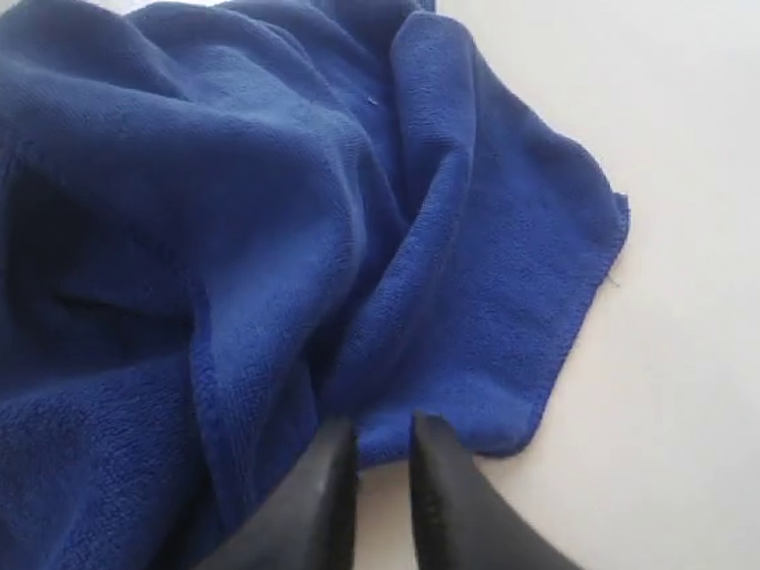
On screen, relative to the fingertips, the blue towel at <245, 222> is higher.
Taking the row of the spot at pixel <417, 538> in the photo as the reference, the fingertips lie above it.
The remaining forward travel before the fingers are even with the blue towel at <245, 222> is 9.0 centimetres.
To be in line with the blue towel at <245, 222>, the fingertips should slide 4.0 centimetres left.
